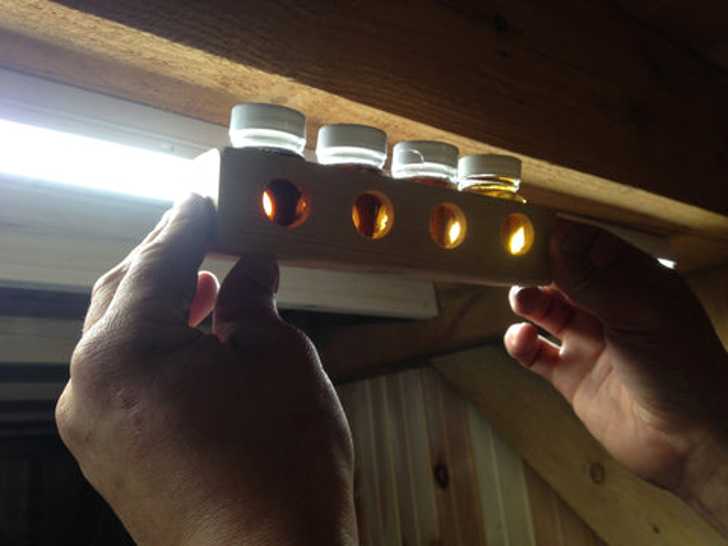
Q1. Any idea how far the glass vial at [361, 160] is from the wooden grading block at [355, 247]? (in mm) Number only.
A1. 44

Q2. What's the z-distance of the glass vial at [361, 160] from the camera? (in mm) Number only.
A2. 494

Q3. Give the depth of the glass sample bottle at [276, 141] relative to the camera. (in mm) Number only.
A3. 470

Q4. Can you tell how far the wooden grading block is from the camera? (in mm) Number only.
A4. 479

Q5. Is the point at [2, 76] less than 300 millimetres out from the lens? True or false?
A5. False.

